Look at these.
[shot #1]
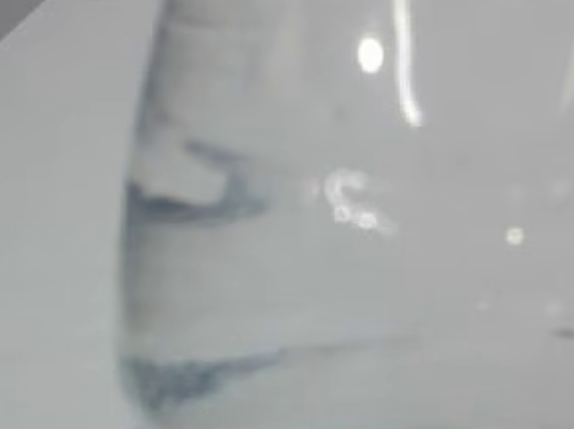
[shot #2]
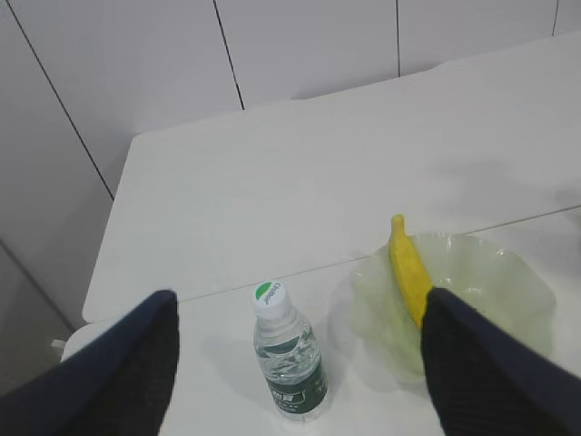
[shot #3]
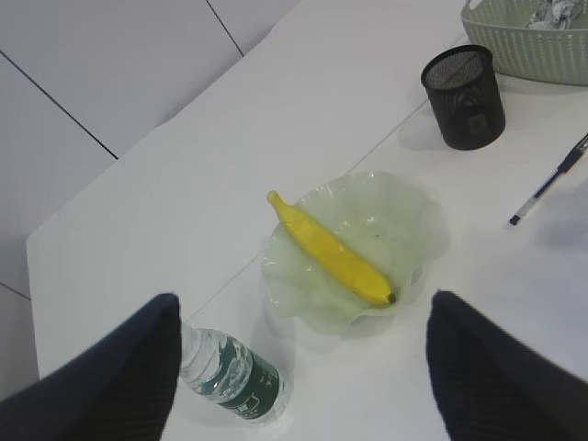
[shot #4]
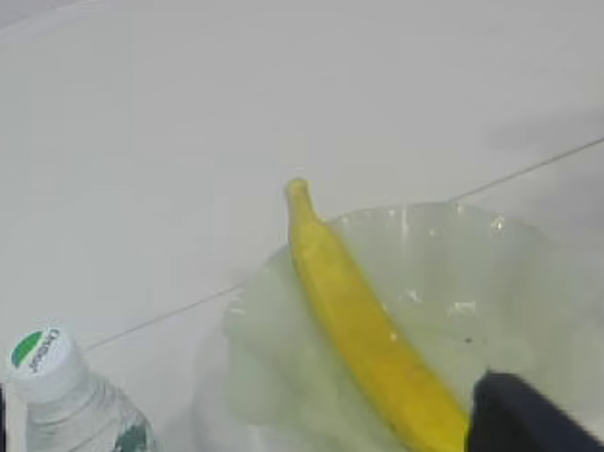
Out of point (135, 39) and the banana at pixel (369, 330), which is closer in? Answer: banana at pixel (369, 330)
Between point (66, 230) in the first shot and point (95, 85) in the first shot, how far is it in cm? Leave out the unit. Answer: 17.6
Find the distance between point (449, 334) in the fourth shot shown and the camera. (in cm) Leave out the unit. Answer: 59.6
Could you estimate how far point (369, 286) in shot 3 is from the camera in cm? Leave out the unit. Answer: 49.7
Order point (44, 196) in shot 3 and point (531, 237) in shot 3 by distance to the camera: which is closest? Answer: point (531, 237) in shot 3
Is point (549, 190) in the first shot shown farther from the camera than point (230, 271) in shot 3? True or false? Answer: false
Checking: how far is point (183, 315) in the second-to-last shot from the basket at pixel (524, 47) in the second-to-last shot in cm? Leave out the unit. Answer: 58.7
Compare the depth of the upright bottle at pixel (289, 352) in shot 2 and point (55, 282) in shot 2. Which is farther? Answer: point (55, 282) in shot 2
